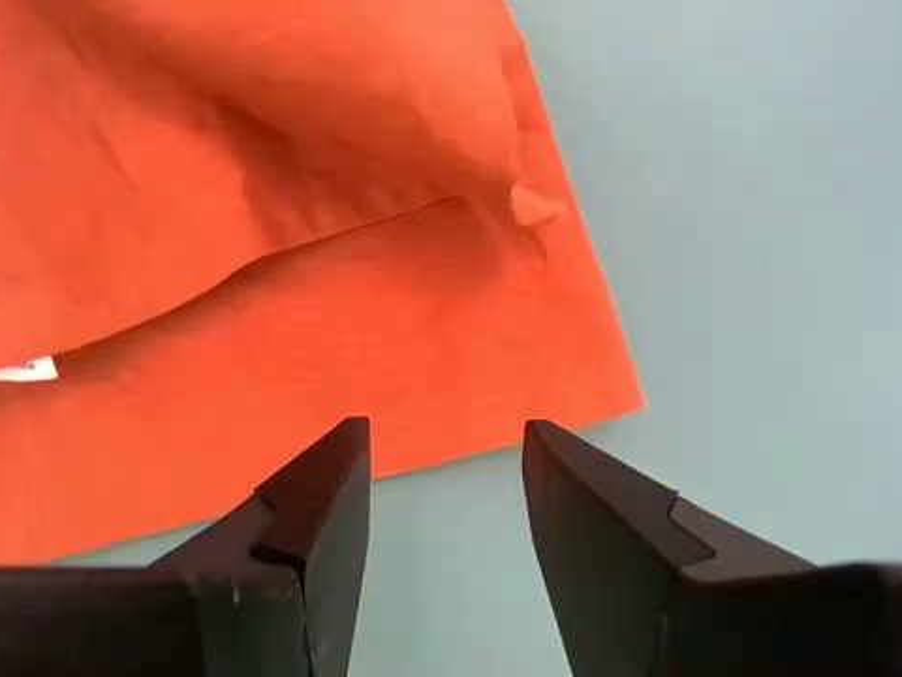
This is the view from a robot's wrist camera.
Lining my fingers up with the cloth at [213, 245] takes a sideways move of 6.2cm left.
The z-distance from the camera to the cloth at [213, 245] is 17.9cm.
